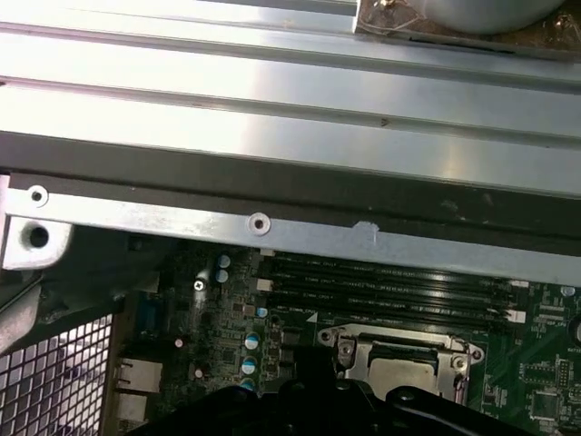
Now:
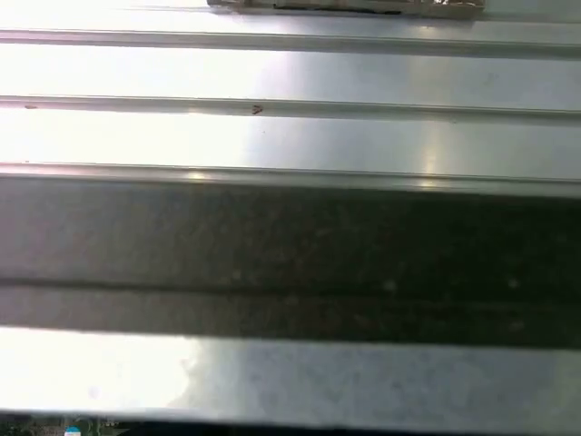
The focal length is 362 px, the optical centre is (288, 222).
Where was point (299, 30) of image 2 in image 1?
[426, 60]
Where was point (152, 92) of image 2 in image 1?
[302, 101]
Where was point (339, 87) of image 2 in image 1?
[456, 110]
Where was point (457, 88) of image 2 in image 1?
[553, 119]
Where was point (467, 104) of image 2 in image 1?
[560, 133]
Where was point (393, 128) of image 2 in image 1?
[496, 148]
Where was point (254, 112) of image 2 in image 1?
[382, 124]
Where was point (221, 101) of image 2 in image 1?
[358, 113]
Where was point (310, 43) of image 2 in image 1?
[435, 71]
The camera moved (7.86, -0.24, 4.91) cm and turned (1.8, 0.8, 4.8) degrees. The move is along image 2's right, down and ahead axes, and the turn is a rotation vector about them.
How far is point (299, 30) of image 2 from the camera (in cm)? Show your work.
Match in image 1: (426, 60)
Lens distortion: small
With the camera's turn undone = (426, 60) rotated by (-1.8, -0.8, -4.8) degrees = (405, 64)
Parallax in x = 405 - 299 = 106 px
Pixels from centre = 405 - 288 = 117 px
Depth = (focal length × move right - pixels from centre × move ahead) / parallax = (362 × 7.86 - 117 × 4.91) / 106 = (2845.32 - 574.47) / 106 = 2270.85 / 106 = 21.4 cm
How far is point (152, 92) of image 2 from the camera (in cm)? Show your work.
Match in image 1: (302, 101)
Lens distortion: small
With the camera's turn undone = (302, 101) rotated by (-1.8, -0.8, -4.8) degrees = (287, 113)
Parallax in x = 287 - 152 = 135 px
Pixels from centre = 287 - 288 = -1 px
Depth = (focal length × move right - pixels from centre × move ahead) / parallax = (362 × 7.86 - (-1) × 4.91) / 135 = (2845.32 - (-4.91)) / 135 = 2850.23 / 135 = 21.1 cm
